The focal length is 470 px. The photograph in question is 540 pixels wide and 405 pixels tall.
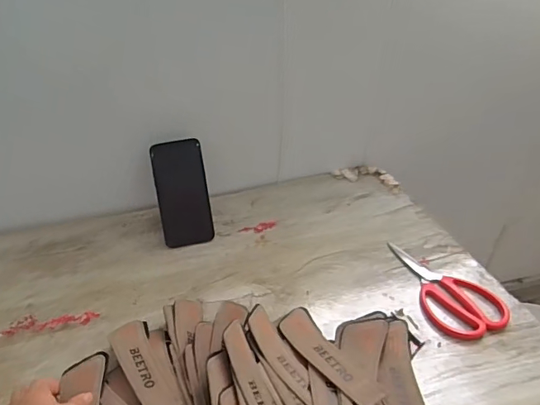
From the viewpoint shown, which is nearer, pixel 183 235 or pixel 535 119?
pixel 183 235

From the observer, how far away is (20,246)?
0.73 m

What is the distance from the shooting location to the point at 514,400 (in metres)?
0.58

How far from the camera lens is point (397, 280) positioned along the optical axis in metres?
0.72

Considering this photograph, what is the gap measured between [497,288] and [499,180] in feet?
1.81

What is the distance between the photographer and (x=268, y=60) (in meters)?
0.76

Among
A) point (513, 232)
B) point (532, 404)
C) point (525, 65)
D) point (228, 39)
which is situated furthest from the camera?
point (513, 232)

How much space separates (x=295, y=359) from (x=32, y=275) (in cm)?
42.2

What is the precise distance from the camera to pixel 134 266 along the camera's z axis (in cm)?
71.2

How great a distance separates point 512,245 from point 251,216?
815 millimetres

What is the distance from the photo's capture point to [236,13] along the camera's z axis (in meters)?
0.73

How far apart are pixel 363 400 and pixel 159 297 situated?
0.31 meters

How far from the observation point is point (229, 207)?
85.2 cm

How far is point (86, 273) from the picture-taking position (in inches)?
27.32

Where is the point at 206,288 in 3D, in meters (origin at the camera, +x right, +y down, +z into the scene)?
(-0.097, 0.129, 0.686)

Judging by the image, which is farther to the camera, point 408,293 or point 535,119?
point 535,119

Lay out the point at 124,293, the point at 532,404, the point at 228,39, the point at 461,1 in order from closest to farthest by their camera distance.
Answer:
the point at 532,404
the point at 124,293
the point at 228,39
the point at 461,1

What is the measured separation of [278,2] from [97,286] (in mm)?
503

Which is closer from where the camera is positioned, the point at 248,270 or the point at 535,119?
the point at 248,270

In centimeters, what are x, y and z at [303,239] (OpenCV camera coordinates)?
(4.8, 6.3, 79.5)

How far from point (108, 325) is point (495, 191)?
0.98 meters

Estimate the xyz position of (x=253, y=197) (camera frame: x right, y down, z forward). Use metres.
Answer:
(-0.037, -0.008, 0.890)

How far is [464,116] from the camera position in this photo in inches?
44.95
